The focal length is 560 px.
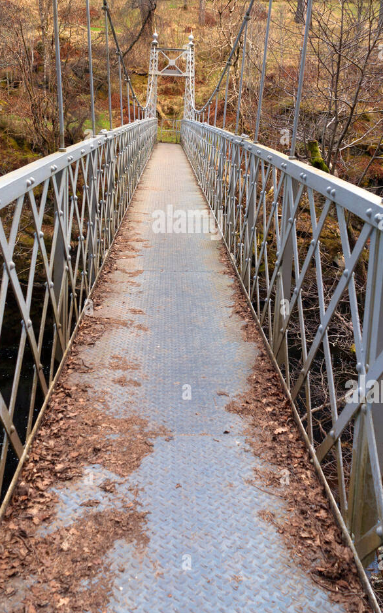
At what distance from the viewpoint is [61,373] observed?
8.25ft

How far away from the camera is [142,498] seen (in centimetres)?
178

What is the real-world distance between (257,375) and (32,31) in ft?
37.2

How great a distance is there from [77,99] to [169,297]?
10.8 metres

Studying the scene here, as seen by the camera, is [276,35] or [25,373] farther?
[276,35]

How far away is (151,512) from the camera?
67.9 inches

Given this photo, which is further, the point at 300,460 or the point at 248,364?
the point at 248,364

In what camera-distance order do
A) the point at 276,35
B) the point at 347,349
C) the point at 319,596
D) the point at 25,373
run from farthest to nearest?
the point at 276,35, the point at 25,373, the point at 347,349, the point at 319,596

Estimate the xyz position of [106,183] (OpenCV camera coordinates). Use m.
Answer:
(-0.69, -0.99, 4.44)

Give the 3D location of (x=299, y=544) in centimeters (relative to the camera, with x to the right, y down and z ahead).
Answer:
(30, 65, 162)

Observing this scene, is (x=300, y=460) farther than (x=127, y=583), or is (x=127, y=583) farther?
(x=300, y=460)

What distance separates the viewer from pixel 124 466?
6.33 feet

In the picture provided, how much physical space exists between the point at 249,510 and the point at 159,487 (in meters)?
0.29

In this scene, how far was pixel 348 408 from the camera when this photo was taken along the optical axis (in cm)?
154

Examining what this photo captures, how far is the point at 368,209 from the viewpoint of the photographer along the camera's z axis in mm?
1427

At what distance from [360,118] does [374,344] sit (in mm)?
9939

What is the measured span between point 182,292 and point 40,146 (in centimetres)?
879

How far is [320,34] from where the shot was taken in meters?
7.03

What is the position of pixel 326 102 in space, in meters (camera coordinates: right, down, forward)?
(1.76, -2.66, 7.12)

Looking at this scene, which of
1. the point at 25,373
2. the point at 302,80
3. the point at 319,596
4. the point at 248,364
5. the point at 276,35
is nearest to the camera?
the point at 319,596

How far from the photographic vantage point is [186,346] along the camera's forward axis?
287 cm

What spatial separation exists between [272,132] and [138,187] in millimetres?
3541

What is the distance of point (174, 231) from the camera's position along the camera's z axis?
5422 mm
